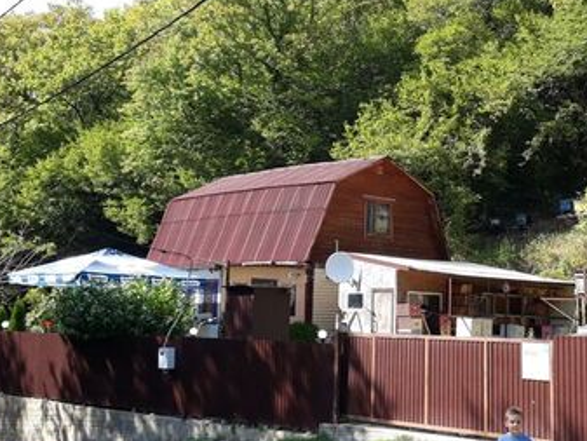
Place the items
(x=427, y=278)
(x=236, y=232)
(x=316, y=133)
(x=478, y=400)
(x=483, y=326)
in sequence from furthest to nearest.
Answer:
1. (x=316, y=133)
2. (x=236, y=232)
3. (x=427, y=278)
4. (x=483, y=326)
5. (x=478, y=400)

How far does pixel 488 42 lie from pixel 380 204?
42.2 feet

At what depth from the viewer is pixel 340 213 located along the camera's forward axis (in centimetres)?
2905

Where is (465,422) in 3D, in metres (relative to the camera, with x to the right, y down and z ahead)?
(2.70, 3.16, 15.10)

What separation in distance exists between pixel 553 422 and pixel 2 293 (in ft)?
85.3

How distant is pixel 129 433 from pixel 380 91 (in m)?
23.9

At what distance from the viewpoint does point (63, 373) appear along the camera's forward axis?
920 inches

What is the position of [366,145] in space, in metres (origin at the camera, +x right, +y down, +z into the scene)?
(2.73, -2.79, 35.94)

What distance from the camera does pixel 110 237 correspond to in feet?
156

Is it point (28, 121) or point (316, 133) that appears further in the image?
point (28, 121)

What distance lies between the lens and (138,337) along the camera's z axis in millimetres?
21438

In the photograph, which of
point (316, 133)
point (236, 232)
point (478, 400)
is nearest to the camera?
point (478, 400)

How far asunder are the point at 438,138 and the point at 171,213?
10.2m

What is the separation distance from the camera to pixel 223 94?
42.3m

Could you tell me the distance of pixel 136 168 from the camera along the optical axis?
42.4 metres

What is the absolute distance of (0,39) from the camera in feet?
206

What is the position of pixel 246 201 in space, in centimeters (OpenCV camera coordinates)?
(-151, -63, 3166)

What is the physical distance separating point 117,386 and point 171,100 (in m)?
22.6

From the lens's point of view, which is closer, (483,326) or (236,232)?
(483,326)

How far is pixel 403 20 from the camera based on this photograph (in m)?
44.1

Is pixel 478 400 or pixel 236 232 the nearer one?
pixel 478 400

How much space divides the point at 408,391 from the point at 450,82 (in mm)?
23435

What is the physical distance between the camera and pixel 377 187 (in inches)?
1195
